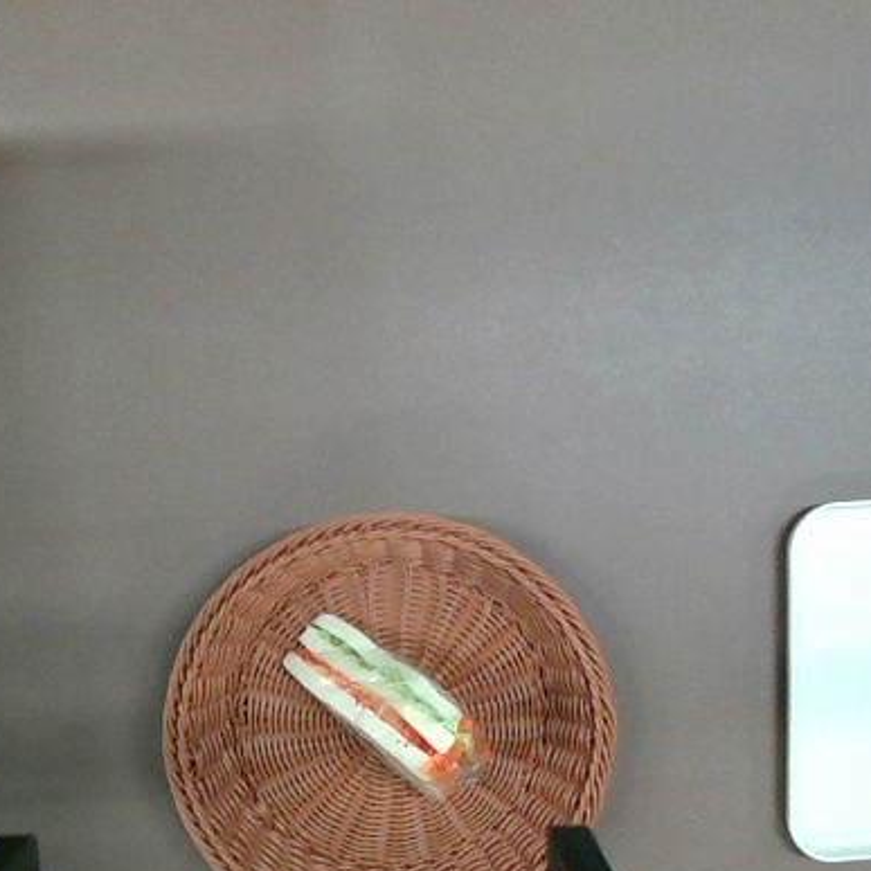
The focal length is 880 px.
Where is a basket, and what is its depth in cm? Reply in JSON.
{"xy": [246, 800], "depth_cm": 60.5}
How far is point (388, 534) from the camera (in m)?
0.554
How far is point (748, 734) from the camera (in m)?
0.634
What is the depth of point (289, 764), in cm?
61.1
